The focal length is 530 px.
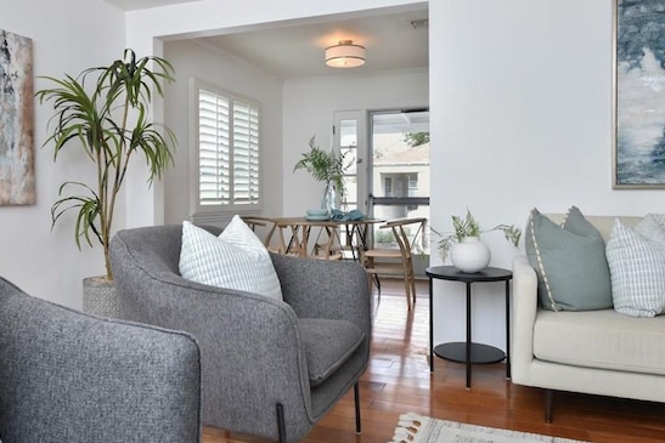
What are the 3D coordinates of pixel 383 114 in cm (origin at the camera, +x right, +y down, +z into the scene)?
(63, -133, 665)

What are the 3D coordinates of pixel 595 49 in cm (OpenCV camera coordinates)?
(147, -96, 302)

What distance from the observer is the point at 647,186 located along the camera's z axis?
115 inches

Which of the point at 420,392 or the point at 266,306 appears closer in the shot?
the point at 266,306

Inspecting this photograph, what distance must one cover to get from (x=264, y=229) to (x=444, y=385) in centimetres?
379

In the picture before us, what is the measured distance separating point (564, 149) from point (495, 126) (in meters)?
0.41

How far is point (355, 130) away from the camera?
6.69 metres

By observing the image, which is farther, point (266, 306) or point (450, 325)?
point (450, 325)

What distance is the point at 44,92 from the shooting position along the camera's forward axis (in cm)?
315

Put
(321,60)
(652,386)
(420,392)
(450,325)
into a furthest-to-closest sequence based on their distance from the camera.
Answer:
(321,60) > (450,325) > (420,392) > (652,386)

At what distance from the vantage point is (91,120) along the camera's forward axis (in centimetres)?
326

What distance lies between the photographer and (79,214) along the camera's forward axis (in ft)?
10.9

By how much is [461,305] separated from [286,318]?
199cm

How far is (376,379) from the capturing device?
9.51ft

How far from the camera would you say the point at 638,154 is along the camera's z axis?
115 inches

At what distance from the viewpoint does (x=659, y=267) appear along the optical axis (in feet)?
7.71

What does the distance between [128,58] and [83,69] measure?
50 cm

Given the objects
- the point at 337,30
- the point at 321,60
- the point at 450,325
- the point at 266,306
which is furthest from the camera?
the point at 321,60

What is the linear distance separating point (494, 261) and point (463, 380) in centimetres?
76

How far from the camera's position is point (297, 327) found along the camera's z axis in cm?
157

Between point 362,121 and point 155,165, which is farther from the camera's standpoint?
point 362,121

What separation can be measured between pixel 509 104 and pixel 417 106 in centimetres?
330

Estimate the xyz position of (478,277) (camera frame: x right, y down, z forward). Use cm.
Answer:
(77, 29, 280)
